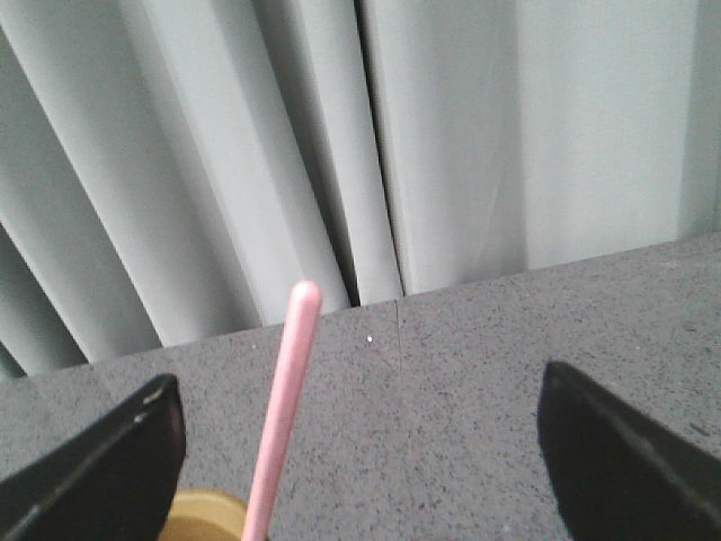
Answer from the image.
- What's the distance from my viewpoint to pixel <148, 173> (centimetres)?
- About 47.8 cm.
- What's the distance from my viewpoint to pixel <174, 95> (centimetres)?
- About 46.3 cm.
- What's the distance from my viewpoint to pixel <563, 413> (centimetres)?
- About 10.3 cm.
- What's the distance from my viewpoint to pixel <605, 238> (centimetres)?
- About 50.2 cm.
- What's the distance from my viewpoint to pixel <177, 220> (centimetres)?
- About 50.7 cm.
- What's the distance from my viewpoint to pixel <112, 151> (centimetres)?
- About 45.2 cm.
